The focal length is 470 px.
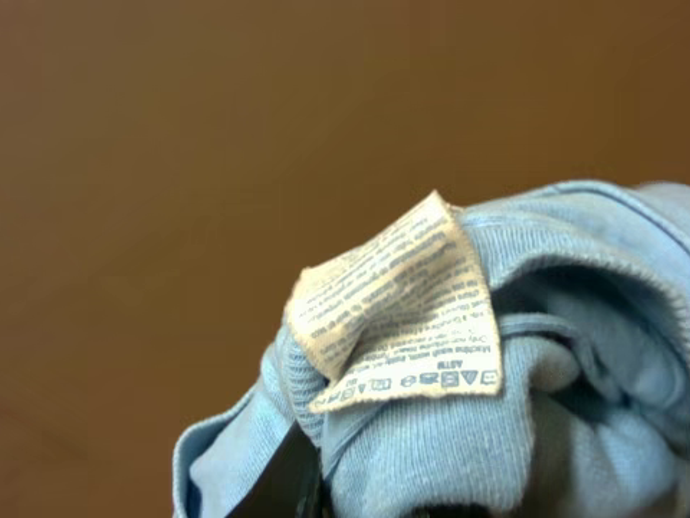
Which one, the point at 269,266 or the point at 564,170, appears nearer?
the point at 269,266

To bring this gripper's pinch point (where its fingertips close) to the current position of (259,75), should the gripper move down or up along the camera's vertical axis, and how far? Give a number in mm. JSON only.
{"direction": "up", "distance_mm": 118}

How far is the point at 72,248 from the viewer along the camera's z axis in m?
0.232

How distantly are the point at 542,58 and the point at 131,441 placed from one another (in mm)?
356

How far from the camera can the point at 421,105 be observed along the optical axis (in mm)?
246

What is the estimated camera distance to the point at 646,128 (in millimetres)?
308

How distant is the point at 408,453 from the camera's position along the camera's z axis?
0.067 metres

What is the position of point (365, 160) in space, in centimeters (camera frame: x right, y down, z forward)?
(1.2, -5.4, 25.5)

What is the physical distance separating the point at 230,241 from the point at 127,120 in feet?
0.261

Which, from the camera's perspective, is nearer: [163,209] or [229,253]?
[163,209]

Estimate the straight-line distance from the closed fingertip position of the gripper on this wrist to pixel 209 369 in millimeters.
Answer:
235

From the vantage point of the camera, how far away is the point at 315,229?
0.888ft

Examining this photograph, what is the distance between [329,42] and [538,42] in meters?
0.118

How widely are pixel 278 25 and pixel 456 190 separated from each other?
141 mm

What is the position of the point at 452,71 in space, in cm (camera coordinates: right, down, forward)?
(5.6, -9.8, 24.0)

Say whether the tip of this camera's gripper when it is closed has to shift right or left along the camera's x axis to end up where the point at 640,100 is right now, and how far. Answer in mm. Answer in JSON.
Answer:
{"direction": "right", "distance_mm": 189}

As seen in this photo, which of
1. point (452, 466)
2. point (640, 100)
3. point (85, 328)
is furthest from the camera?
point (640, 100)

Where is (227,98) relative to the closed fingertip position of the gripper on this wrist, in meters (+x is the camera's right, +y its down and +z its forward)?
(-0.056, -0.108, 0.120)

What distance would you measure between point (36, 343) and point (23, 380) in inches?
1.16

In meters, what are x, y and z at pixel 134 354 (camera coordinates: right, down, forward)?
(-0.126, 0.057, 0.282)

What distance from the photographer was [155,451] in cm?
33.8

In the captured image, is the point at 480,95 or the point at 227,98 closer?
the point at 227,98

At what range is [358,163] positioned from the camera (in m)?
0.254

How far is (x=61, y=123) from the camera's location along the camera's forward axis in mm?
201

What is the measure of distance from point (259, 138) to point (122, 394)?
0.188 metres

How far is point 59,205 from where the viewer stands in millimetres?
217

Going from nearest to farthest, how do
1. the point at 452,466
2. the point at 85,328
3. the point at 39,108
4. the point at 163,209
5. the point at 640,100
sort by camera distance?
1. the point at 452,466
2. the point at 39,108
3. the point at 163,209
4. the point at 85,328
5. the point at 640,100
